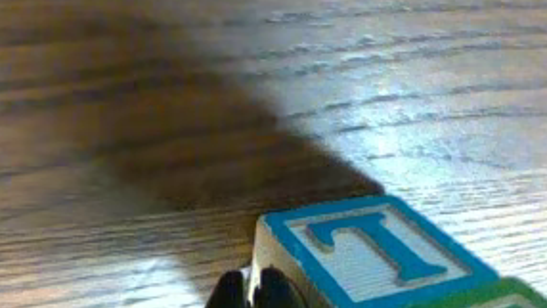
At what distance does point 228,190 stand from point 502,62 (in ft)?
0.20

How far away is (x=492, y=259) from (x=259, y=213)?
68 millimetres

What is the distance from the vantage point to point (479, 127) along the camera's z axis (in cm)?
12.9

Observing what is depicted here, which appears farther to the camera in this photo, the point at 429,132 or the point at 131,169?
the point at 429,132

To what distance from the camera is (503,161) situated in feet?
0.45

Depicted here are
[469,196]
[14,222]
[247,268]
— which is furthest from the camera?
[469,196]

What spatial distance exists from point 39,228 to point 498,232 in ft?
0.34

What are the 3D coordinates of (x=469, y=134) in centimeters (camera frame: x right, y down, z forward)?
(4.0, -0.4, 12.9)

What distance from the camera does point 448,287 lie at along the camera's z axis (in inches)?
3.66

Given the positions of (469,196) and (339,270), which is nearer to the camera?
(339,270)

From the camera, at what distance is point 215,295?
0.287 ft

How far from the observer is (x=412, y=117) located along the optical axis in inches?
4.68

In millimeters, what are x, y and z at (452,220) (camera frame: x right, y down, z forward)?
(39, 14, 137)

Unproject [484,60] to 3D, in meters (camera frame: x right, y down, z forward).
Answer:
(0.042, -0.019, 0.122)

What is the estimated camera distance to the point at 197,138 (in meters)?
0.10

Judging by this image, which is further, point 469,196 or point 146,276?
point 469,196

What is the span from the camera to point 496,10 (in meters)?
0.12

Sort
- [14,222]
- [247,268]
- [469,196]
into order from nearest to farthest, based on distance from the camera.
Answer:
1. [14,222]
2. [247,268]
3. [469,196]

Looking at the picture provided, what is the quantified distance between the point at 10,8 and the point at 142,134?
27 mm

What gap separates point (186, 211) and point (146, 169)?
0.44 inches

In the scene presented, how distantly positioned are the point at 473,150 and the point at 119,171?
0.07 metres

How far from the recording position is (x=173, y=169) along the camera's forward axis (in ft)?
0.33

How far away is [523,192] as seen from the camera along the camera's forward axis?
145 mm
